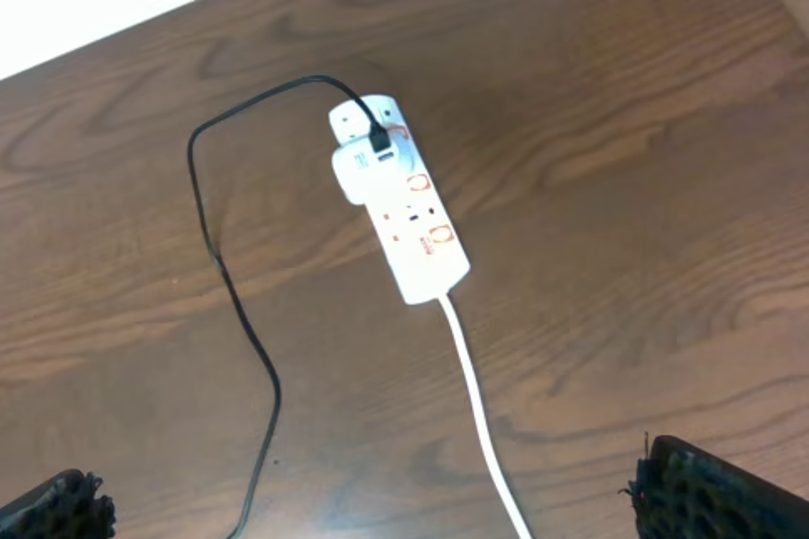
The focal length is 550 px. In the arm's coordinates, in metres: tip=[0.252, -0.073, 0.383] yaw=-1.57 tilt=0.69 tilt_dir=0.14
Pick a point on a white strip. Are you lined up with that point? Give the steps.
White strip: at (446, 302)
Where the gripper would land, going straight down: (404, 453)
Gap right in the image ≈ 0.040 m
Gap up in the image ≈ 0.132 m
Image right, in the arm's axes = (cos(yaw), sin(yaw)) = (cos(-1.57), sin(-1.57)) = (0.001, -1.000)
Image up, in the arm's axes = (-sin(yaw), cos(yaw)) = (1.000, 0.001)
Move = gap right × image right + gap up × image up = 0.040 × (0.001, -1.000) + 0.132 × (1.000, 0.001) = (0.132, -0.040) m
Target = tip + move = (0.252, -0.073) + (0.132, -0.040) = (0.384, -0.113) m
Length of the move = √(0.132² + (-0.040)²) = 0.138 m
Lined up (within 0.02 m)? 0.138 ≥ 0.02, so no
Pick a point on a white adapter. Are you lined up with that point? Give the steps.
White adapter: at (386, 183)
Where the gripper would land, going straight down: (404, 453)
Gap right in the image ≈ -0.011 m
Gap up in the image ≈ 0.229 m
Image right, in the arm's axes = (cos(yaw), sin(yaw)) = (cos(-1.57), sin(-1.57)) = (0.001, -1.000)
Image up, in the arm's axes = (-sin(yaw), cos(yaw)) = (1.000, 0.001)
Move = gap right × image right + gap up × image up = -0.011 × (0.001, -1.000) + 0.229 × (1.000, 0.001) = (0.229, 0.011) m
Target = tip + move = (0.252, -0.073) + (0.229, 0.011) = (0.481, -0.062) m
Length of the move = √(0.229² + 0.011²) = 0.229 m
Lined up (within 0.02 m)? 0.229 ≥ 0.02, so no
